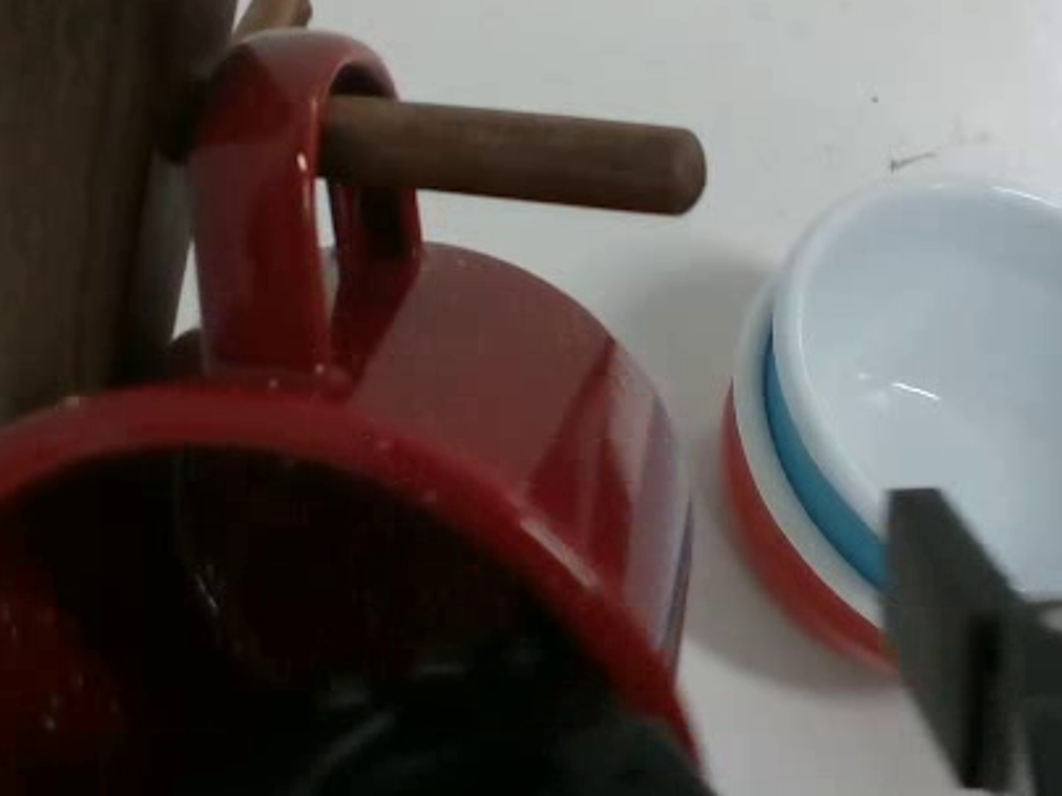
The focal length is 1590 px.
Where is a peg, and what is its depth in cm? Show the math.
Position in the image: (503, 161)
Edge pixels: (324, 138), (706, 175)
Apparent size = sqrt((706 - 324)^2 + (175 - 138)^2) = 384 px
True size ≈ 4.3 cm
Depth = focal length * true size / apparent size = 1590 * 4.3 / 384 = 17.8 cm
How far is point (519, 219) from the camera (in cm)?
53.5
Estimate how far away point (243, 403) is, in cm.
16.3
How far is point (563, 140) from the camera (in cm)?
16.8
